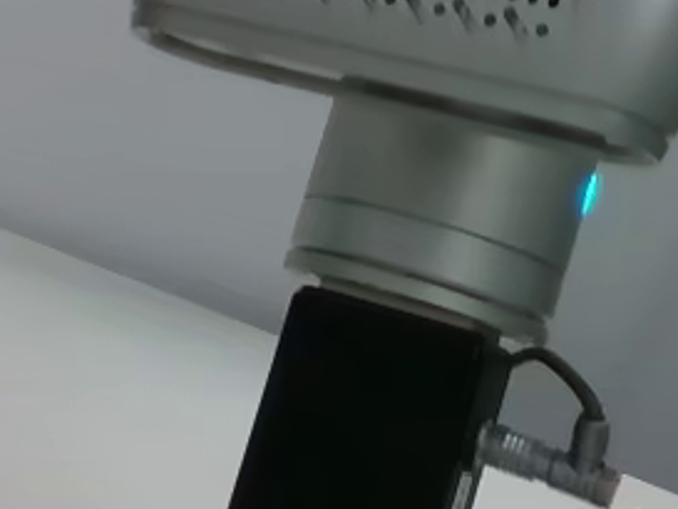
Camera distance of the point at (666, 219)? Roughly 918 millimeters.
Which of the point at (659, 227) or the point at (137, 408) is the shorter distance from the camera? The point at (137, 408).
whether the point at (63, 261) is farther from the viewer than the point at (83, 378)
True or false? True.
